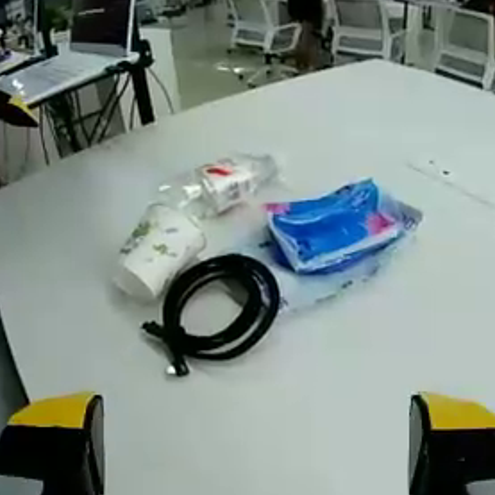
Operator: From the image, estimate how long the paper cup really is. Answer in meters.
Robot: Approximately 0.093 m
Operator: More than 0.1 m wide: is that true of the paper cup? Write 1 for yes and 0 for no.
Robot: 0
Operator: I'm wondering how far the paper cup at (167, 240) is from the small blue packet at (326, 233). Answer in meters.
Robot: Approximately 0.161 m
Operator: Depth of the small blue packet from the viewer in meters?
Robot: Approximately 0.385 m
